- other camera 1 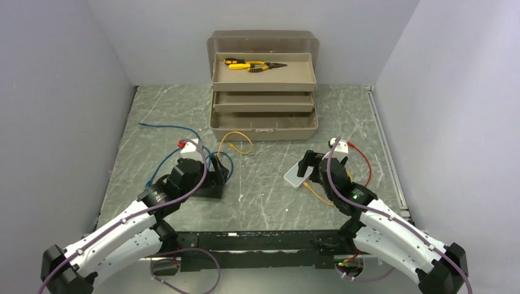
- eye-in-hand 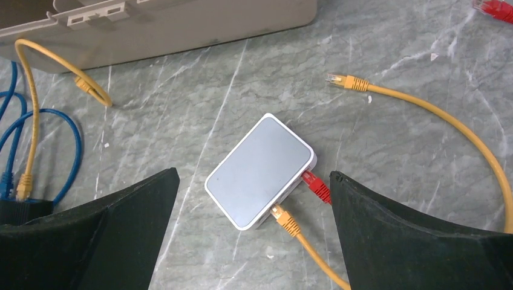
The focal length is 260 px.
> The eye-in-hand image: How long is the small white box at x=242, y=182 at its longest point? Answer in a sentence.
Based on the photo, the length of the small white box at x=242, y=182 is estimated at 103 millimetres.
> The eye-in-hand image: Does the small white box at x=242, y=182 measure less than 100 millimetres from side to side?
Yes
